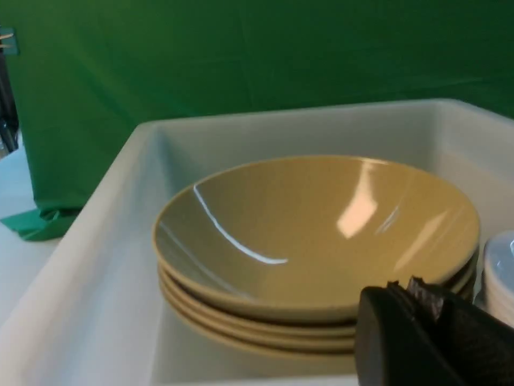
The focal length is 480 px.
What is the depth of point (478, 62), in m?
0.622
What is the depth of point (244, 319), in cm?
27.3
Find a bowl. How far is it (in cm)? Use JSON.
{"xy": [318, 235], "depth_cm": 41.7}
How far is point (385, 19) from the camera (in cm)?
61.3
